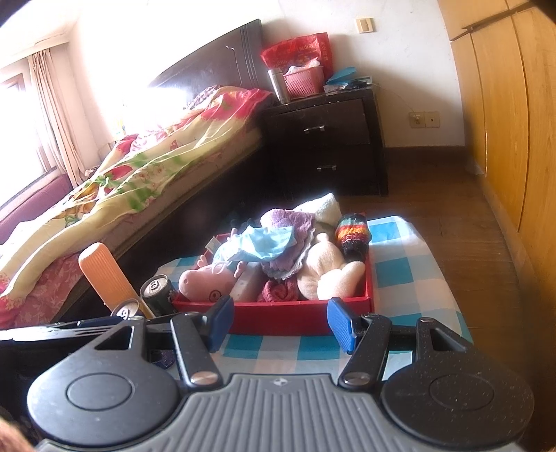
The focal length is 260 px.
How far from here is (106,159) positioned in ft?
4.348

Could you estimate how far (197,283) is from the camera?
1.160 feet

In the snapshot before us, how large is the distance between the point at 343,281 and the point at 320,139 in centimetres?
90.8

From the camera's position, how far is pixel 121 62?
64.63 inches

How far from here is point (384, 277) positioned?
0.369 m

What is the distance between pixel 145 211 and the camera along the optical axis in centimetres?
66.8

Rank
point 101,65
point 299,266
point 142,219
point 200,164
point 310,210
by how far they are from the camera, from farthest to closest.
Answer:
1. point 101,65
2. point 200,164
3. point 142,219
4. point 310,210
5. point 299,266

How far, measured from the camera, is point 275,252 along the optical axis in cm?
35.3

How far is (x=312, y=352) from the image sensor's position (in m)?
0.308

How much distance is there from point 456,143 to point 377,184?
582 mm

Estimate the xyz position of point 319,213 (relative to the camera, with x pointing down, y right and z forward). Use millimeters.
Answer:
(-44, 60, 386)

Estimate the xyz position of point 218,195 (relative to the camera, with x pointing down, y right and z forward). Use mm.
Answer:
(-175, -229, 942)

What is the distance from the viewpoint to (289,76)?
106.2cm

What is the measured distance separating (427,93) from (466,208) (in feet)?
2.120

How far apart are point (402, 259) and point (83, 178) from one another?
3.059 meters

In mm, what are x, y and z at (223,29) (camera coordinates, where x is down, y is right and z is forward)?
(-1361, -361, 1205)

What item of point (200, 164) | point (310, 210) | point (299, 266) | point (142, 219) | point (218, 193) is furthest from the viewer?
point (218, 193)

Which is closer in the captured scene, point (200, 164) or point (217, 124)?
point (200, 164)

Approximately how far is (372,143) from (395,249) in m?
0.718

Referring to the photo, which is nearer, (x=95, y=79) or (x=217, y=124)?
(x=217, y=124)

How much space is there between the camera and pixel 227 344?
1.172 feet

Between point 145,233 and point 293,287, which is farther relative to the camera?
point 145,233

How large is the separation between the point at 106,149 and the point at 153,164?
240.6cm
